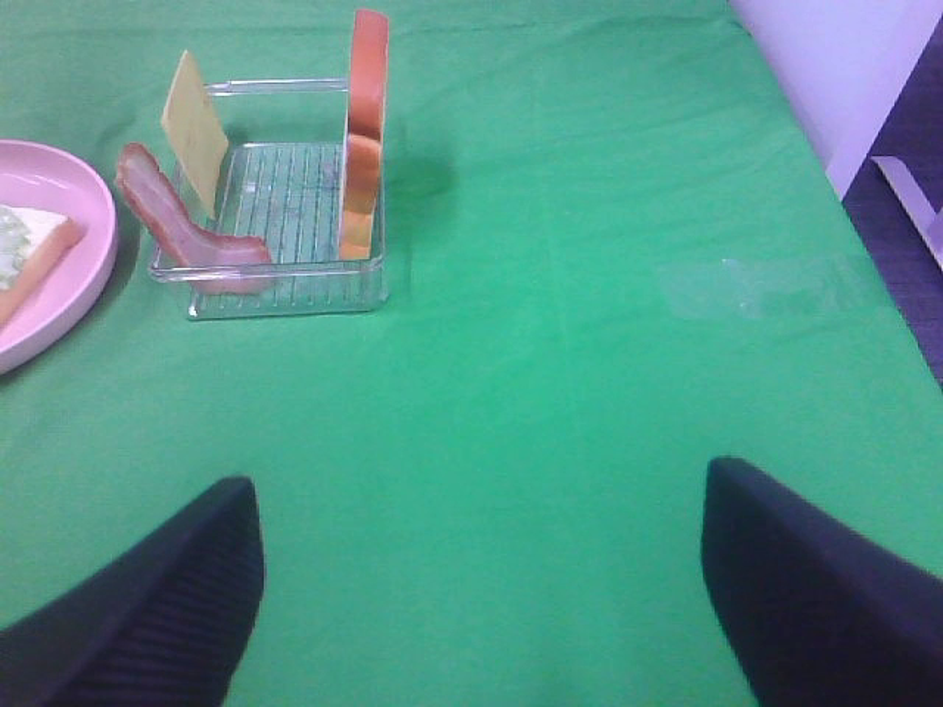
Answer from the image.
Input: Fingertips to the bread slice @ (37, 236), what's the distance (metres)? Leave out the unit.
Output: 0.446
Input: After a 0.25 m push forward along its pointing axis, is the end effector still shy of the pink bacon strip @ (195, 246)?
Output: yes
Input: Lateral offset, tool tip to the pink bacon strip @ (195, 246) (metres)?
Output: 0.160 to the left
